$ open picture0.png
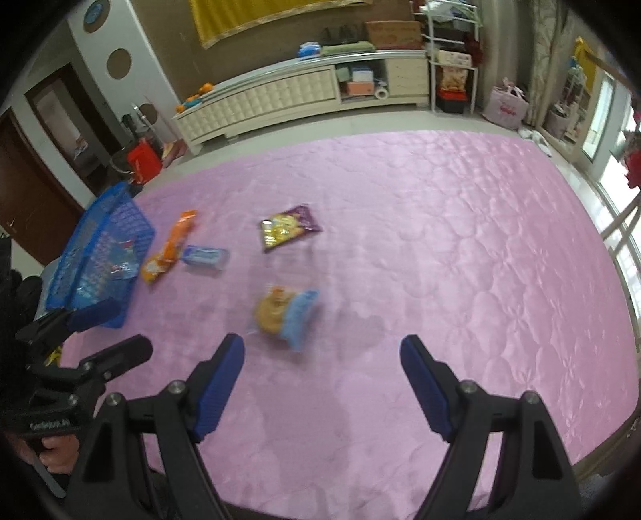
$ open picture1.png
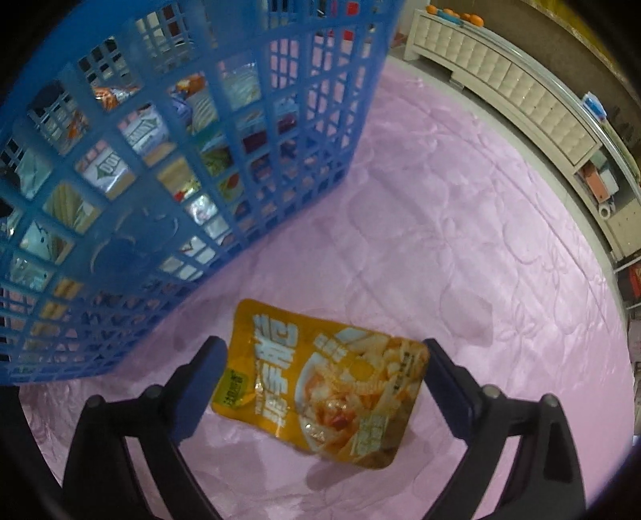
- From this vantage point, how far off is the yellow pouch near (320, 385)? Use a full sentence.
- The camera is separated from the yellow pouch near (320, 385) by 3.6 inches.
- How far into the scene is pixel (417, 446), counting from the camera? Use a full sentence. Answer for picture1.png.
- Pixel (417, 446) is at a depth of 3.6 inches.
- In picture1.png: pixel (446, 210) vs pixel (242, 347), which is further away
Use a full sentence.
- Between pixel (446, 210) and pixel (242, 347), the greater distance from the camera belongs to pixel (446, 210).
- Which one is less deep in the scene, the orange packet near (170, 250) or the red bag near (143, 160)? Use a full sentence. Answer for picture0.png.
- Between the orange packet near (170, 250) and the red bag near (143, 160), the one more in the foreground is the orange packet.
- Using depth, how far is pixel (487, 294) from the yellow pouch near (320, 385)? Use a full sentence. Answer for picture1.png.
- A string stretched from pixel (487, 294) to the yellow pouch near (320, 385) would measure 4.1 inches.
